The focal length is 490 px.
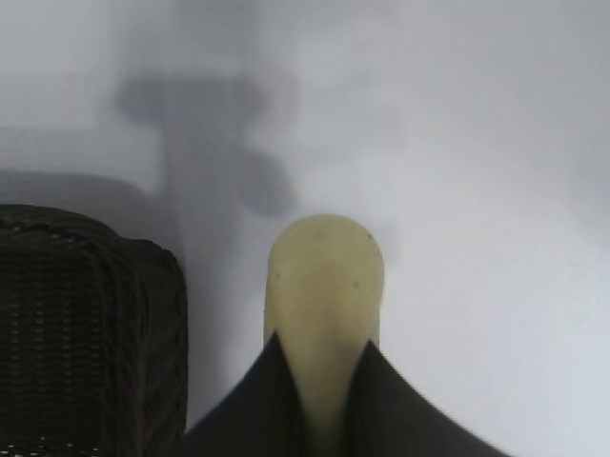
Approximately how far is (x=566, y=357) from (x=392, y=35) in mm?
202

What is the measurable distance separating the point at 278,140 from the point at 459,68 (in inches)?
4.42

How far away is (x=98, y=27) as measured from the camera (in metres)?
0.331

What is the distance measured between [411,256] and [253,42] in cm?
16.4

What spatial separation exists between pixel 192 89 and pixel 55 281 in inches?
6.05

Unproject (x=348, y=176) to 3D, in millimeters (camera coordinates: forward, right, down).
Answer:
(288, 24, -24)

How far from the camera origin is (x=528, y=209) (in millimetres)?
266

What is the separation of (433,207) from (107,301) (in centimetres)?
17.5

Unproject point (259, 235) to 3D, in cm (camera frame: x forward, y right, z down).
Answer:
(29.7, -3.0, 1.1)

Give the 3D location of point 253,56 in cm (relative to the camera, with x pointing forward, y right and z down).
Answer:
(30.7, -3.5, -10.1)

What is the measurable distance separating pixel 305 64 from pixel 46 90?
0.596ft

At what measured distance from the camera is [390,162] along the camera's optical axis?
283 mm

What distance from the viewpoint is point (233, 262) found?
0.300 metres

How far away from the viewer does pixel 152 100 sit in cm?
31.9

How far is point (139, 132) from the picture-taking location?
1.048 feet

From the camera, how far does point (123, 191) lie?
1.049 ft

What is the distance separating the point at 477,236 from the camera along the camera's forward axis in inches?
10.63

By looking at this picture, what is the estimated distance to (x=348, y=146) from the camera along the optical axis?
289 millimetres
